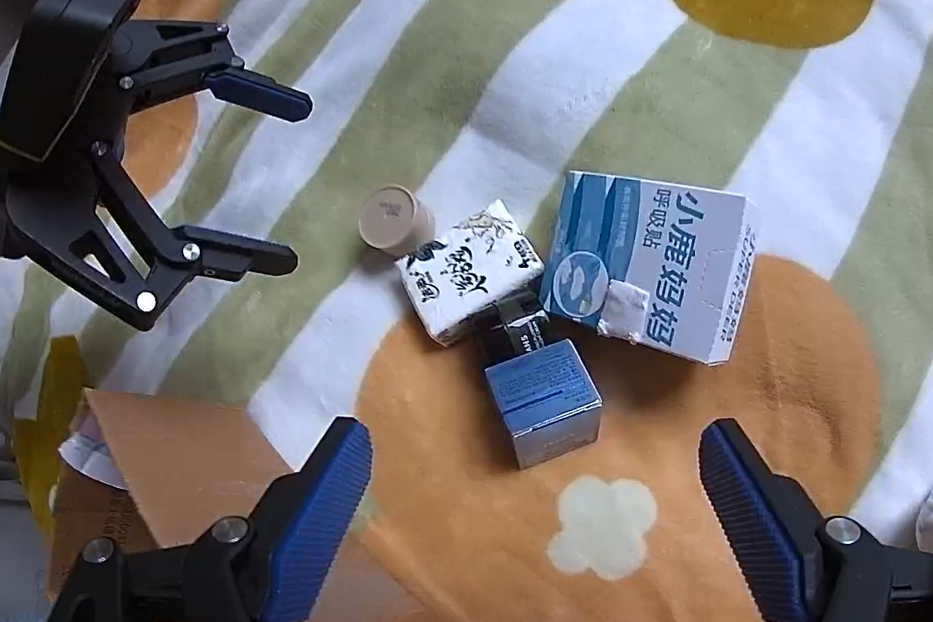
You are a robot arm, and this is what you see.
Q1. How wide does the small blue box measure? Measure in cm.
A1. ~3.6 cm

